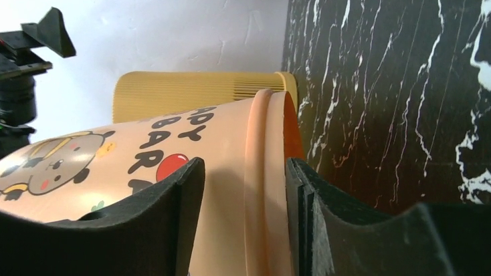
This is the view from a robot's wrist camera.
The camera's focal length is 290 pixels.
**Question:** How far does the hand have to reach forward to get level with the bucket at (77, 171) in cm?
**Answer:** 1.5 centimetres

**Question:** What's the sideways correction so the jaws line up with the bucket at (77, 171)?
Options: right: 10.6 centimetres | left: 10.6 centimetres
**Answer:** left: 10.6 centimetres

